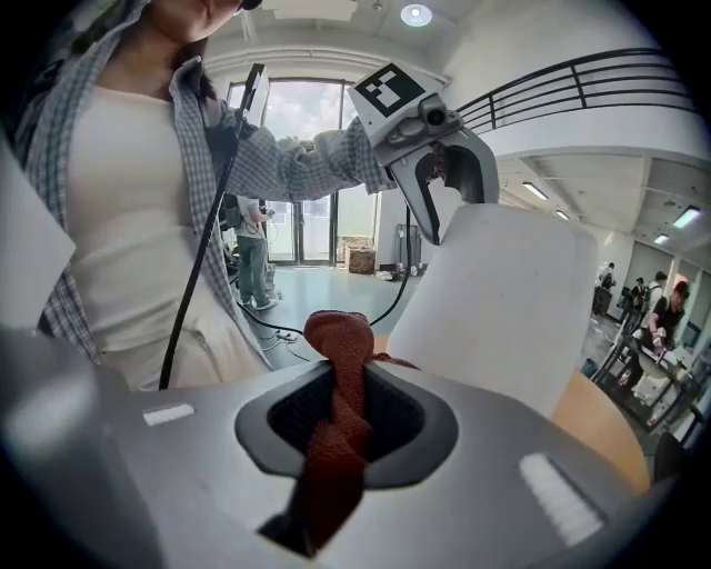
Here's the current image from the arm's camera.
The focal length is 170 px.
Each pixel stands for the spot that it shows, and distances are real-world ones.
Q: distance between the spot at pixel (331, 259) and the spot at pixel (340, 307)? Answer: roughly 6.0 ft
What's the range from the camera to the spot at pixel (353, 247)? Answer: roughly 12.0 ft
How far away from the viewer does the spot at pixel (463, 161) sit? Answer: roughly 0.4 ft
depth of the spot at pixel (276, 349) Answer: roughly 4.4 ft
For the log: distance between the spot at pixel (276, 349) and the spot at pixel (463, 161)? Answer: roughly 5.4 ft
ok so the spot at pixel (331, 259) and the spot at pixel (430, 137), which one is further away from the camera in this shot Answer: the spot at pixel (331, 259)
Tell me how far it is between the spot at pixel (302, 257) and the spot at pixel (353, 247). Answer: roughly 3.9 ft
